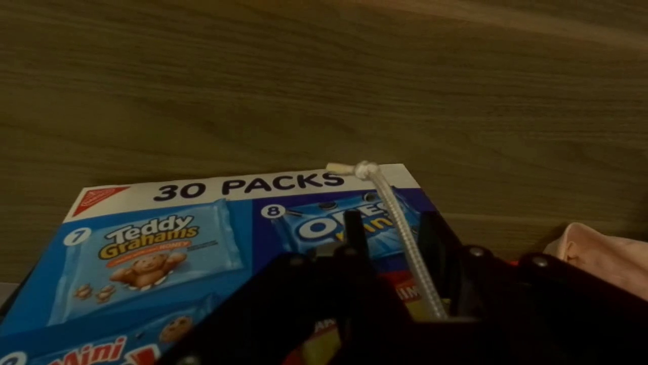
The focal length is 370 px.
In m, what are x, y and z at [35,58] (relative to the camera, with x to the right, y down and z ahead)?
(-0.172, -0.075, 0.221)

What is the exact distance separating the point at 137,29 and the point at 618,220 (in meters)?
0.44

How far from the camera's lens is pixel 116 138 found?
253 mm

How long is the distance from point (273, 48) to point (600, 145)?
0.28m

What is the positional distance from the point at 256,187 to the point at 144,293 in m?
0.10

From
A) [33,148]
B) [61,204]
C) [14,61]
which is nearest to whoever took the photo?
[14,61]

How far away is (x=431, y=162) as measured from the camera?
11.74 inches

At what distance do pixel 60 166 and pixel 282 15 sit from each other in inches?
7.32

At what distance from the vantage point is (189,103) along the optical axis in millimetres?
247

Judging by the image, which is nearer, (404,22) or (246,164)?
(404,22)

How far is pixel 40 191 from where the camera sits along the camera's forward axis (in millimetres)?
268

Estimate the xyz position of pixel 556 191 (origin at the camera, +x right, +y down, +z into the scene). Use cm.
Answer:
(20.6, 0.6, 33.2)

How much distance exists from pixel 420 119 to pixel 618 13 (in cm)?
14.5

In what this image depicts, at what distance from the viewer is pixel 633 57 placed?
0.27m

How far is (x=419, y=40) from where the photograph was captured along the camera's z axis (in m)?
0.24

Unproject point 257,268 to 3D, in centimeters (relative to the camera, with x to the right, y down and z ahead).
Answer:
(-3.5, 4.3, 19.0)

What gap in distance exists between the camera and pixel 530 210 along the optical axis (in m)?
0.34

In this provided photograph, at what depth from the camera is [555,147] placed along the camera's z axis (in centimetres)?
30.4

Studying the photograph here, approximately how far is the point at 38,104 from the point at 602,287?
0.30m

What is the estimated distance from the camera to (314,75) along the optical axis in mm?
248

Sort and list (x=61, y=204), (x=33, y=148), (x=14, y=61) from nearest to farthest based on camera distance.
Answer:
(x=14, y=61) → (x=33, y=148) → (x=61, y=204)

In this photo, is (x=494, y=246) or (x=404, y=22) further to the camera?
(x=494, y=246)

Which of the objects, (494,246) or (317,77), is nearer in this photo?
(317,77)
